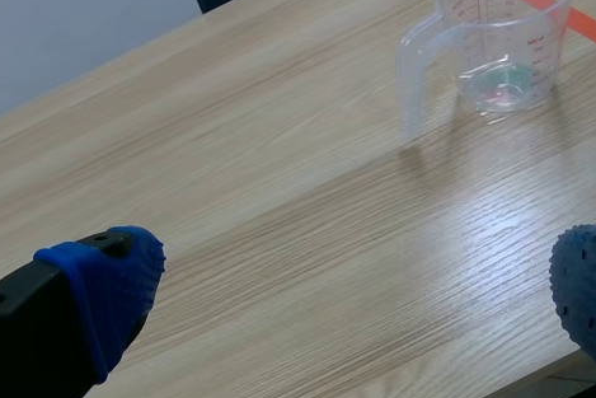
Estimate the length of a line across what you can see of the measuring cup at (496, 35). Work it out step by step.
True size: about 11.5 cm
Endpoints: (396, 64), (567, 15)
Apparent size = sqrt((567 - 396)^2 + (64 - 15)^2) = 178 px
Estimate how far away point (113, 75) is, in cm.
62.7
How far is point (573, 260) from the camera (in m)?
0.102
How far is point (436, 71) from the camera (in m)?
0.441
